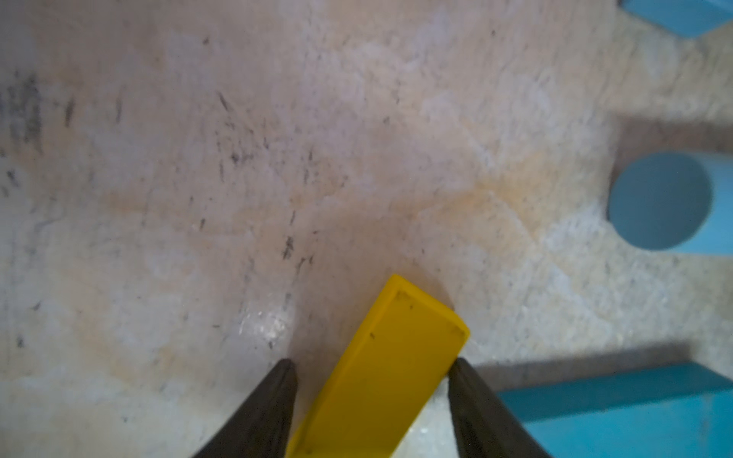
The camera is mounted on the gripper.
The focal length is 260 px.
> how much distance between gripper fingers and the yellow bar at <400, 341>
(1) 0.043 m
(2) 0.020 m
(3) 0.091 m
(2) 0.020 m
